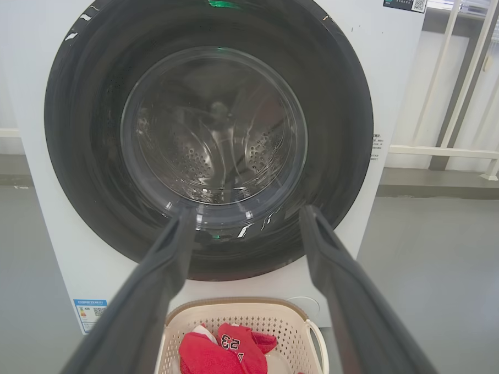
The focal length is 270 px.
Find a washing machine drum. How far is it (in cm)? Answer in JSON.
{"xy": [209, 106], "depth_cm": 45.0}
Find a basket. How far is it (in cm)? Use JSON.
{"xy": [270, 315], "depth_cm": 58.9}
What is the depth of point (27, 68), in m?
0.362
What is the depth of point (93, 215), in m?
0.433
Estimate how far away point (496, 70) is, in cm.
143.4
